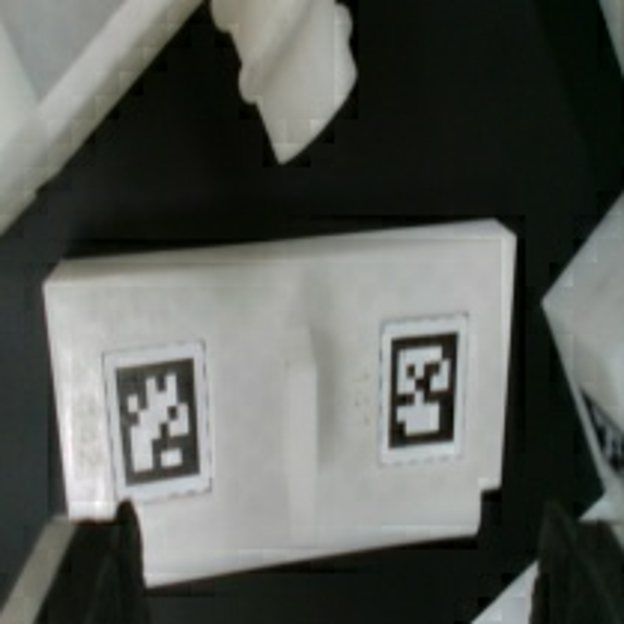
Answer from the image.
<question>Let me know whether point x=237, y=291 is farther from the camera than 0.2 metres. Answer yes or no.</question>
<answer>no</answer>
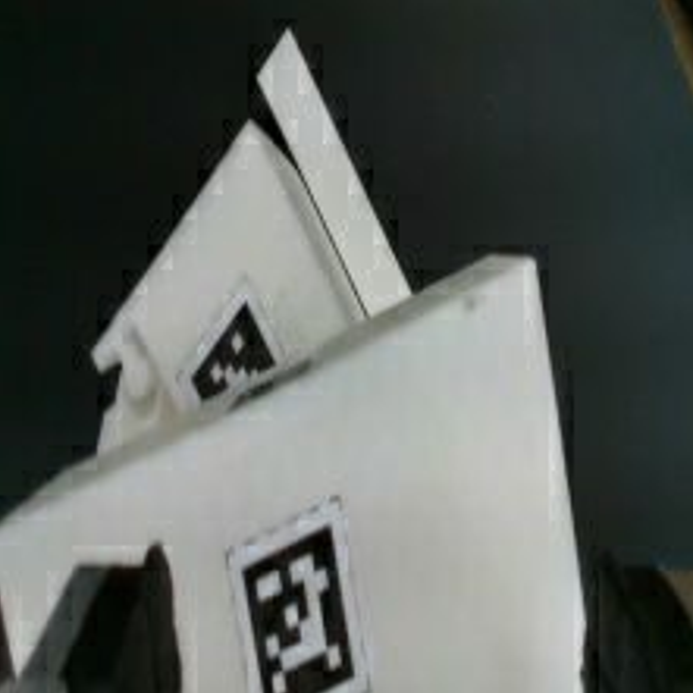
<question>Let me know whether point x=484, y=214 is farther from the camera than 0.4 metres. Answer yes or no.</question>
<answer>no</answer>
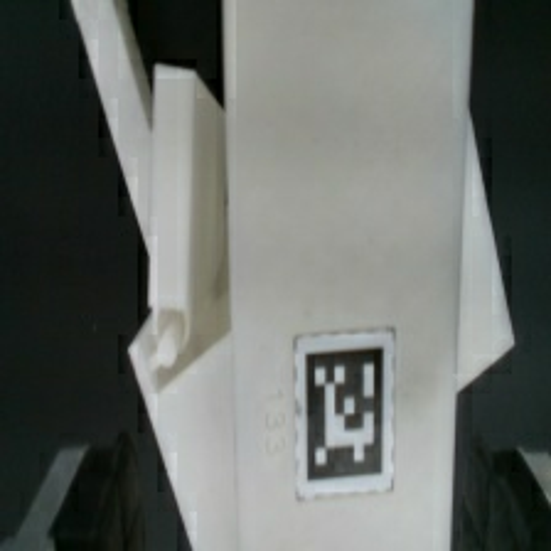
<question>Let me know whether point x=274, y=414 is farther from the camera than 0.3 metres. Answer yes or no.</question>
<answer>no</answer>
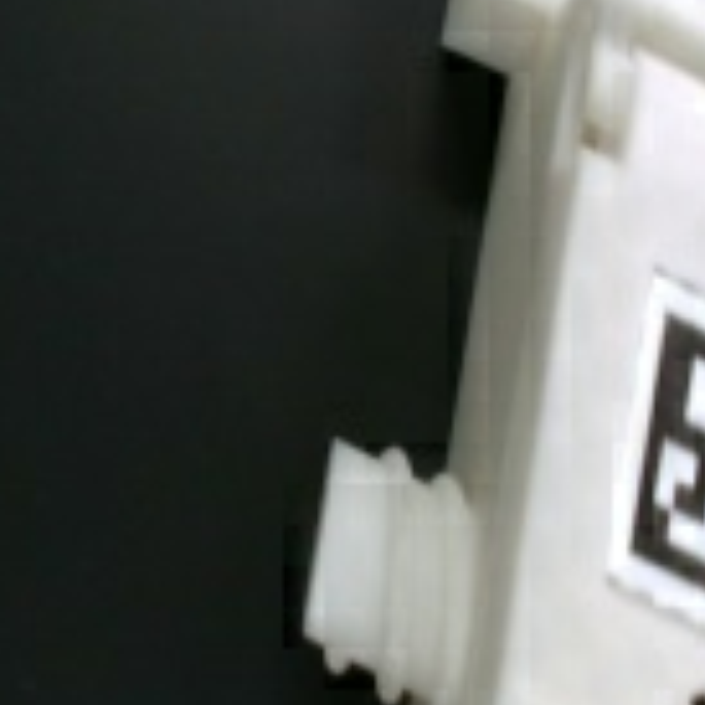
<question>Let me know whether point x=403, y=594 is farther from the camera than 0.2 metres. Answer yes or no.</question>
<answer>no</answer>
